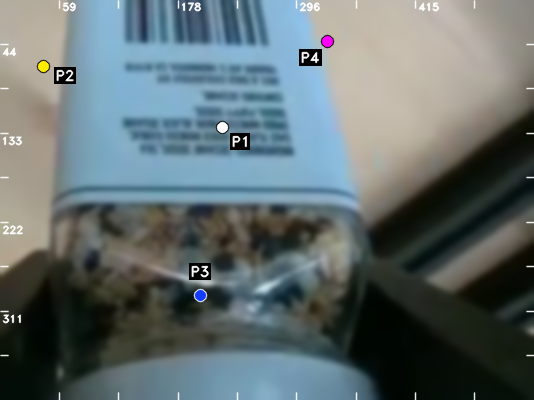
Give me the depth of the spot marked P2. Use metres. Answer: 0.209 m
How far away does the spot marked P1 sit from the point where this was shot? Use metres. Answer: 0.093 m
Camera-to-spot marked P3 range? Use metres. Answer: 0.080 m
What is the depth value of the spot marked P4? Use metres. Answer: 0.225 m
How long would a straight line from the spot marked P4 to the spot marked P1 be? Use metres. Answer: 0.141 m
